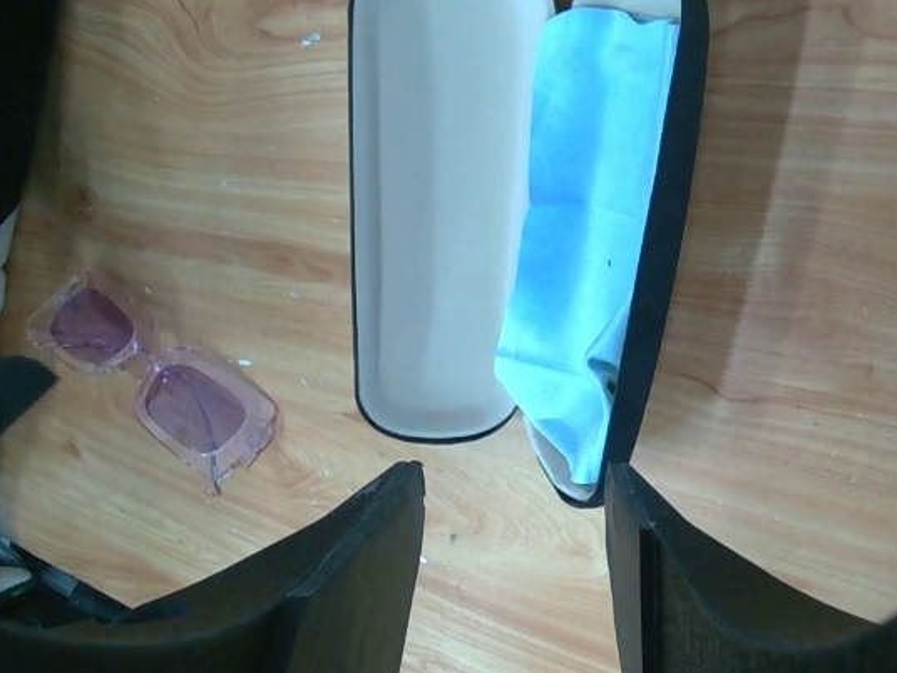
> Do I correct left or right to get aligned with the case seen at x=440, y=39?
Left
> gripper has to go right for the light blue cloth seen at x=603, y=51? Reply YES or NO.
YES
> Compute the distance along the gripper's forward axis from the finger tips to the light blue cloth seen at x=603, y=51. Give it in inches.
4.8 in
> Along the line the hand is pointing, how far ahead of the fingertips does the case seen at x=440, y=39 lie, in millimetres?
134 mm
